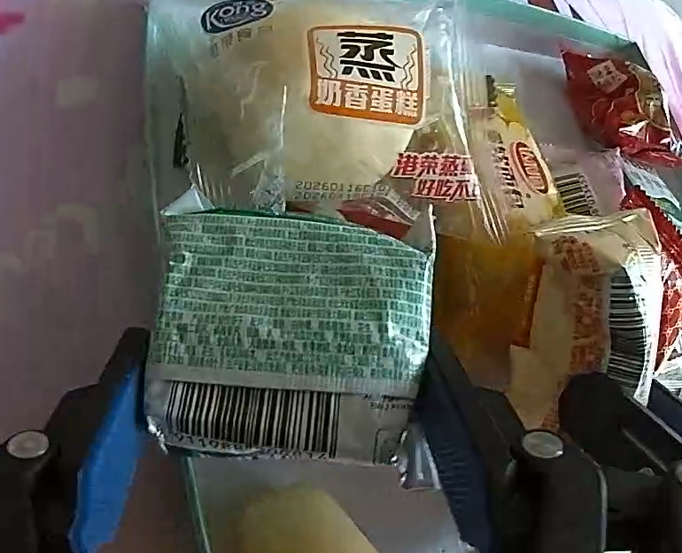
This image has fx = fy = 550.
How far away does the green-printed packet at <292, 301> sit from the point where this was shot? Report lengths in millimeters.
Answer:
Around 105 millimeters.
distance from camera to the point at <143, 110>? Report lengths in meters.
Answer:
Roughly 0.170 meters.
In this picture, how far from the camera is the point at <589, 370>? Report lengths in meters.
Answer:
Maybe 0.136 meters.
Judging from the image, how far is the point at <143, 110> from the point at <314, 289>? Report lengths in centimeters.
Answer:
About 10.6 centimeters, straight-line.
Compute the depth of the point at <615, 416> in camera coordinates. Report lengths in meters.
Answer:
I'd estimate 0.124 meters.
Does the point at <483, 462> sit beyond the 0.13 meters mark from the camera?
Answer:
no
